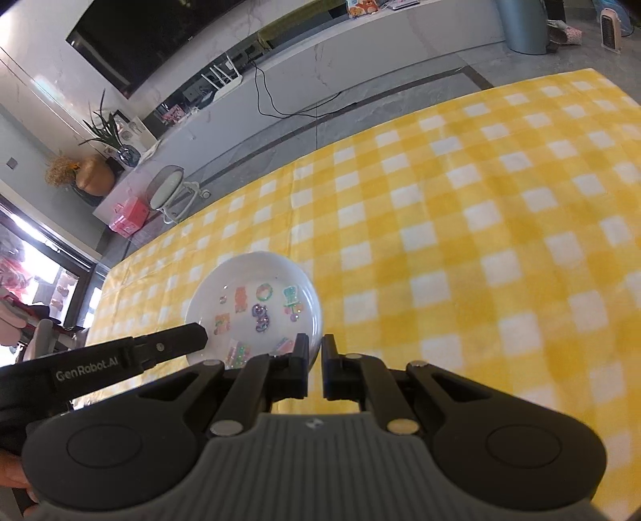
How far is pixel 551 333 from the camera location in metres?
0.164

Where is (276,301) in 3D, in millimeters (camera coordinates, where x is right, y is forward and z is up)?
(-23, 173, -18)

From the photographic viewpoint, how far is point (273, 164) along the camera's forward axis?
1.268 m

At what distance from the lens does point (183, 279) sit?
433 mm

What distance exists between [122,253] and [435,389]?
7.551ft

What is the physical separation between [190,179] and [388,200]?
1.723 metres

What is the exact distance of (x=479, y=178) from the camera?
0.257 metres

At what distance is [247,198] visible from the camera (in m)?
0.445

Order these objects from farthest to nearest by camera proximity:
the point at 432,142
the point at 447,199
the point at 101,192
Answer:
the point at 101,192
the point at 432,142
the point at 447,199

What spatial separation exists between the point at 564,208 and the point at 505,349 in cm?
14.1

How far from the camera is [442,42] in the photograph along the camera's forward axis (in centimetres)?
104.0

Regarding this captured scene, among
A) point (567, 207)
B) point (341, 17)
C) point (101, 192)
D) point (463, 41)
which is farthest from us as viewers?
point (101, 192)

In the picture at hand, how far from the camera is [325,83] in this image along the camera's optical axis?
1292mm

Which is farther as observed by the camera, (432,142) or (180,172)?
(180,172)

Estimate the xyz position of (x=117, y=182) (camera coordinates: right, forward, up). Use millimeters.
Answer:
(-1500, 1845, 665)

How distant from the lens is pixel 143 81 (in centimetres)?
130.3

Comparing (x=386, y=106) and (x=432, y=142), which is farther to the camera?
(x=386, y=106)

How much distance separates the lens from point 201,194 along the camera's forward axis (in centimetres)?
142.5

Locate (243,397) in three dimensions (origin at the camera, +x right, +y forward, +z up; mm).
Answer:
(-18, 69, -32)

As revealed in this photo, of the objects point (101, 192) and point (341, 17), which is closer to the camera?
point (341, 17)

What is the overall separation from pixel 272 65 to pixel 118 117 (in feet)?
3.905

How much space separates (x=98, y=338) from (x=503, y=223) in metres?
0.740

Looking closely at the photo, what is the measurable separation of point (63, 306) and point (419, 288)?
11.960 ft
